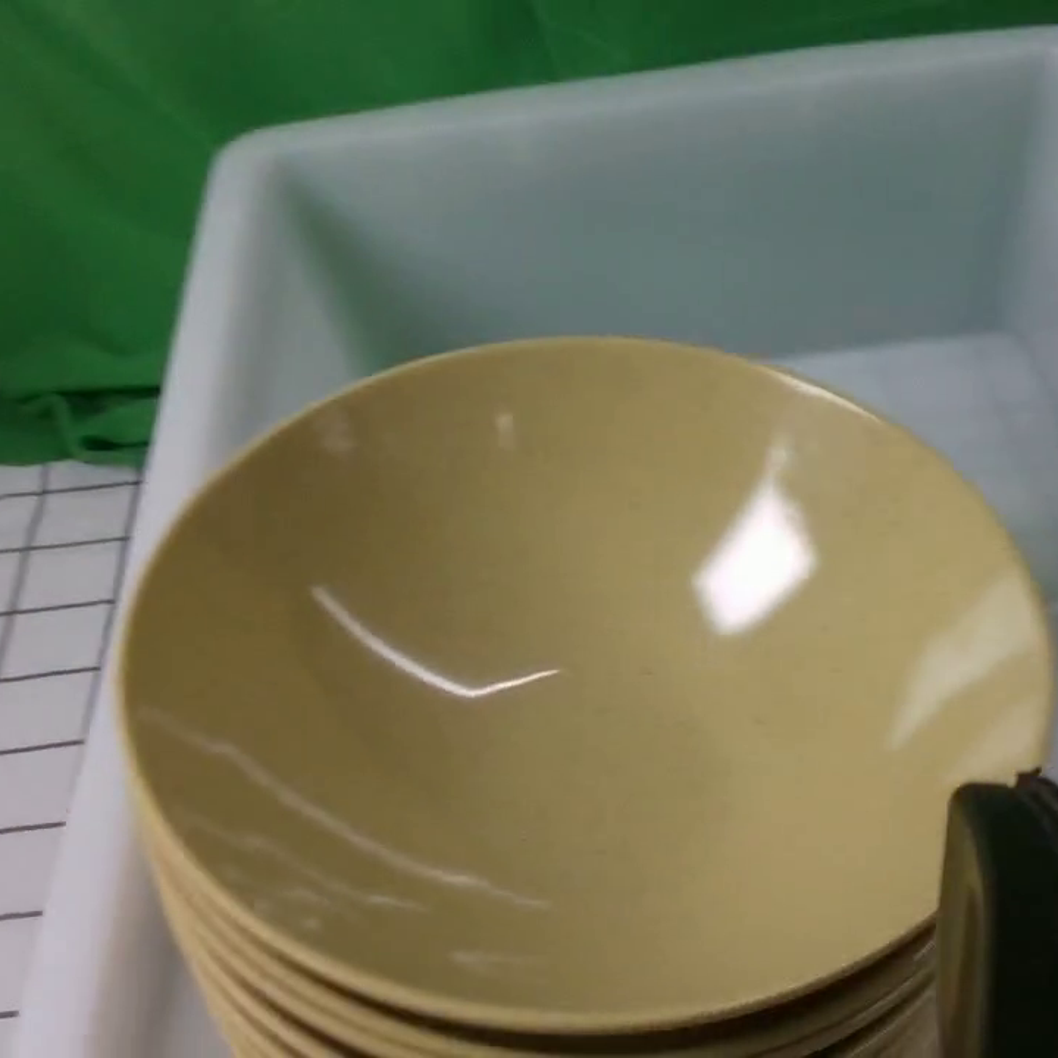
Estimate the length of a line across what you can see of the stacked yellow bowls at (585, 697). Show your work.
Actual span ≈ 21.0 cm
Opposite edges: (116, 697), (1054, 697)
Apparent span = 1054 - 116 = 938 px
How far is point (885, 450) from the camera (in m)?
0.368
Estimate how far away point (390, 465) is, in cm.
38.9
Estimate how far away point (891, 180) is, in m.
0.622
